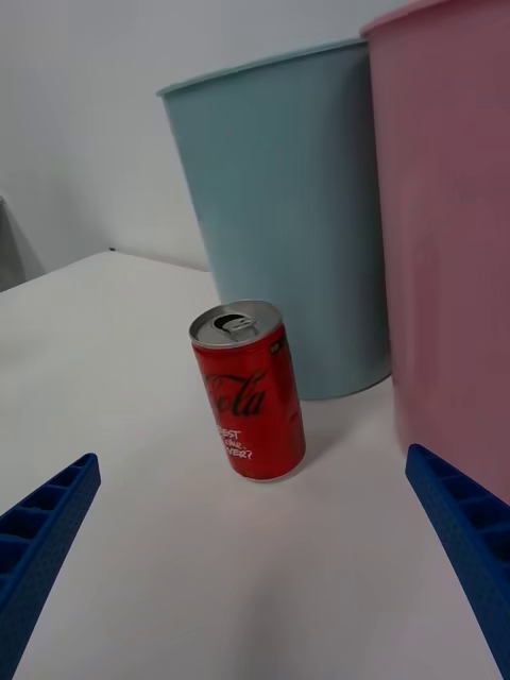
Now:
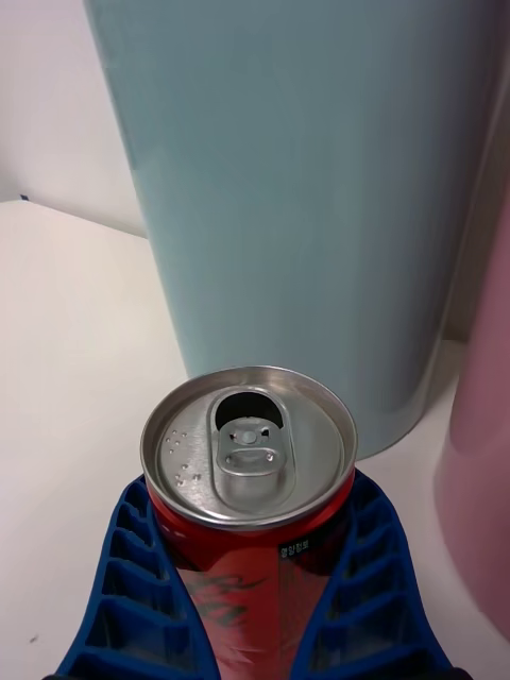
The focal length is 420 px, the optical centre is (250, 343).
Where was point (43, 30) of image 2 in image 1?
[135, 133]
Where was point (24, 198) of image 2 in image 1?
[112, 249]
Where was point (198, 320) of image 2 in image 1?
[235, 303]
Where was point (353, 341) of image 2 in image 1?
[324, 308]
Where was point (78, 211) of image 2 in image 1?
[153, 257]
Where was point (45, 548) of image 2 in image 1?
[144, 446]
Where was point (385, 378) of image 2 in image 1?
[350, 335]
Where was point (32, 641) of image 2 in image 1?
[141, 484]
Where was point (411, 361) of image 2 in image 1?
[367, 324]
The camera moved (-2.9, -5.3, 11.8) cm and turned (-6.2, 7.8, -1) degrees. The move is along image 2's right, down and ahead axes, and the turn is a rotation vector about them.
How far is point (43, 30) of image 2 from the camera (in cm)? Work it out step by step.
Same point in image 1: (135, 133)
Lens distortion: too large to triangulate
Depth ~ 41.3 cm
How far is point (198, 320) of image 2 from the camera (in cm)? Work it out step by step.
Same point in image 1: (235, 303)
Lens distortion: small
With the camera's turn undone = (235, 303) rotated by (6.2, -7.8, 1) degrees = (177, 255)
Disparity in y = 255 - 320 = -65 px
Pixels from centre = 255 - 343 = -88 px
Depth = (focal length * move down - pixels from centre * move ahead) / disparity = (420 * (-5.3) - (-88) * 11.8) / (-65) = (-2226 - (-1038.4)) / (-65) = -1187.6 / (-65) = 18.3 cm
